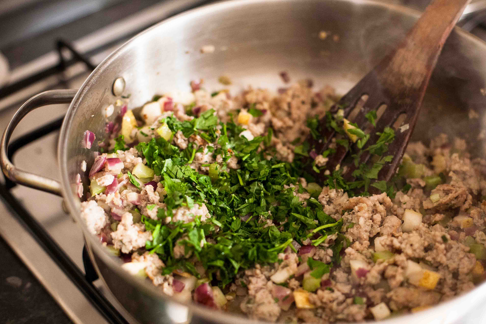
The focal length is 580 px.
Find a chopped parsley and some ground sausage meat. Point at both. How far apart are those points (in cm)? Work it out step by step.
Chopped parsley: pixel (246, 195), depth ≈ 33.8 cm
Ground sausage meat: pixel (331, 216), depth ≈ 33.8 cm
Difference in the image plane ≈ 5.1 cm
Depth difference = 33.8 - 33.8 = 0.0 cm
Total distance = sqrt(difference in the image plane^2 + depth difference^2) = sqrt(5.1^2 + 0.0^2) = 5.1 cm
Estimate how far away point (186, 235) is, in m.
0.301
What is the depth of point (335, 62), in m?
0.428
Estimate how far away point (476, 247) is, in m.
0.316
